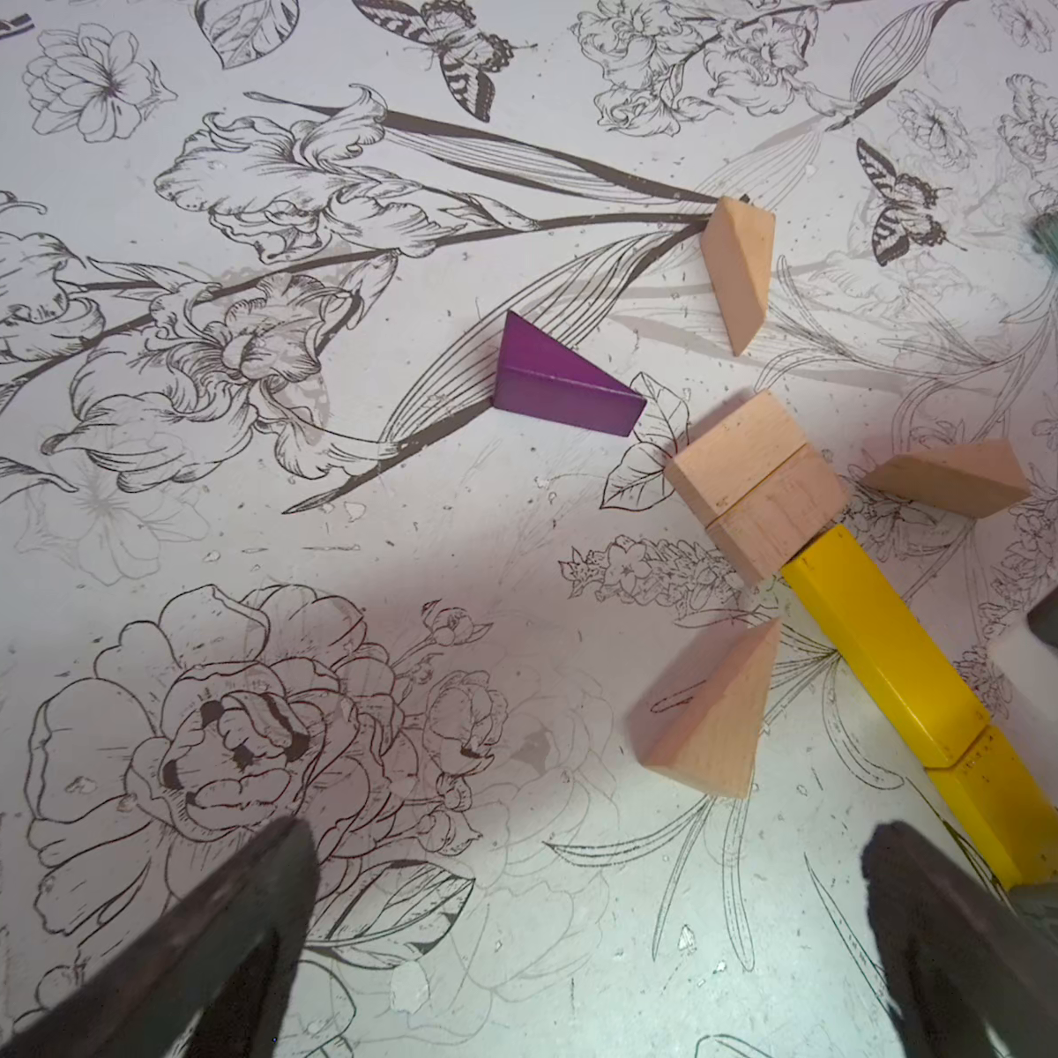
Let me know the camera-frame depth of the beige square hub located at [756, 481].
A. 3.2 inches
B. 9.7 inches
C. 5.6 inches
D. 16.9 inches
B. 9.7 inches
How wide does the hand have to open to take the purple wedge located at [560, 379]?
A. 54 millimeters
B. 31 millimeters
B. 31 millimeters
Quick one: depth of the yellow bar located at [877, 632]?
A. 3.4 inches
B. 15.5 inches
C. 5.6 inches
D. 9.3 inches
D. 9.3 inches
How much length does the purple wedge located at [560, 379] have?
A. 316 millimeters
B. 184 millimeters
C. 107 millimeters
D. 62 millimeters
D. 62 millimeters
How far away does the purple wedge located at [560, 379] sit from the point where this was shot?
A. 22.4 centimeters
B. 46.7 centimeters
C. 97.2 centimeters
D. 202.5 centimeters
A. 22.4 centimeters
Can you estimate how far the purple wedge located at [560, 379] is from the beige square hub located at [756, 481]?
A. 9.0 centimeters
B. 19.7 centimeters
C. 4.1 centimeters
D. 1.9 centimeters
A. 9.0 centimeters
